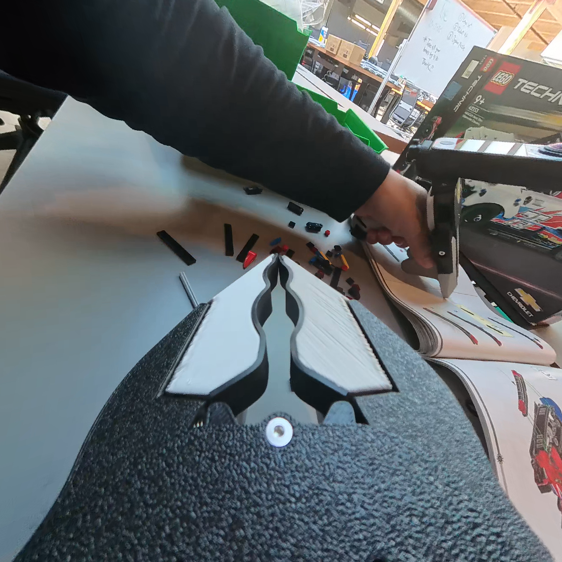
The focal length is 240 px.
1. Which lies at the greater depth: the desk near 76,243 or the manual near 456,328?
manual
2. How far into the scene is the sleeve near 212,91, counting from the camera (centimetres)? Digits only.
20.5
3. 9.7 cm — is the grey rod near 188,289 closer than that to the camera? True or false?
False.
4. quick q: point 206,370 under 10 cm from the cam? True or false?
True.
5. Which one is deeper in the image, point 147,155 or point 22,208?
point 147,155
6. From where the camera is, is point 222,143 the more distant one compared to point 25,453? True or false?
True.
